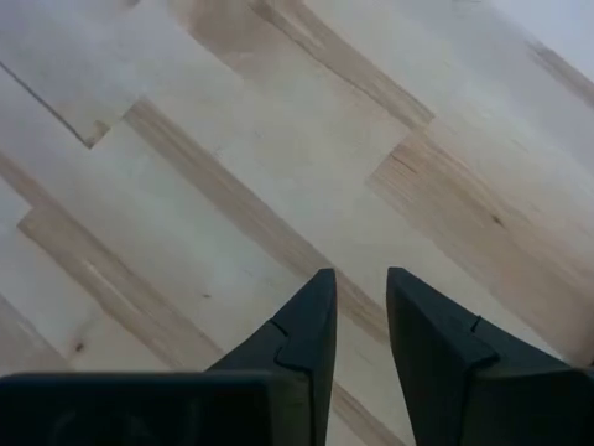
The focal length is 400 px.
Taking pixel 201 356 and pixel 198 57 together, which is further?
pixel 198 57

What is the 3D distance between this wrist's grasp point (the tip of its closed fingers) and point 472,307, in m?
0.126

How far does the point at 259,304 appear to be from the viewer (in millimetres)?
217

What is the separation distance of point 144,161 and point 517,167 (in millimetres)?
209

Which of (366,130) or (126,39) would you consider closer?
(366,130)

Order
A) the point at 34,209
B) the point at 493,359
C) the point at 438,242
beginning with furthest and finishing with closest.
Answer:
the point at 34,209 → the point at 438,242 → the point at 493,359

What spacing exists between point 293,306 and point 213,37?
0.207 meters

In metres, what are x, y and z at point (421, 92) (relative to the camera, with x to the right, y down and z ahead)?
(0.071, -0.074, 0.224)

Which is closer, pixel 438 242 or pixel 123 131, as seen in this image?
pixel 438 242

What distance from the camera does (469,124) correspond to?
8.63 inches

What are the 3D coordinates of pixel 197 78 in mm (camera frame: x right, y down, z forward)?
(-57, -83, 237)

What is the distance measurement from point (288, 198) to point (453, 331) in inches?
6.31

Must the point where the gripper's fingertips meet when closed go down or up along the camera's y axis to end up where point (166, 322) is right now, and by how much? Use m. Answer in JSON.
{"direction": "down", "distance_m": 0.035}

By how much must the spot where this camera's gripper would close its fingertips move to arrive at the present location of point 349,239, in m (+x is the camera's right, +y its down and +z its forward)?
(0.009, -0.009, 0.109)

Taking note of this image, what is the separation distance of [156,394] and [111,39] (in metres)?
0.262

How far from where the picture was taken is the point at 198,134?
233mm

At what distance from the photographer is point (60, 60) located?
9.70 inches

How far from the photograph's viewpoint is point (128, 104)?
0.784ft

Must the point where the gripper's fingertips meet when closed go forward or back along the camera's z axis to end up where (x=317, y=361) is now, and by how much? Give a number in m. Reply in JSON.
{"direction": "back", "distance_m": 0.045}

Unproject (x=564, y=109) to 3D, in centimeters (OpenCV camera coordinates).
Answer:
(15.2, -6.4, 21.5)

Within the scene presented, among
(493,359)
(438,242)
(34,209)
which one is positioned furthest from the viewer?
(34,209)

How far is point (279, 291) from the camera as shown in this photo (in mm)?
217

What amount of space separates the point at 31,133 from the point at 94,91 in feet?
0.140

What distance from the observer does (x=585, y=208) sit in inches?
8.15

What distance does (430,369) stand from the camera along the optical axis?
0.251 ft

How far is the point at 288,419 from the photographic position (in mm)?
41

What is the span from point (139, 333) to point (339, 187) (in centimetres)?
13.3
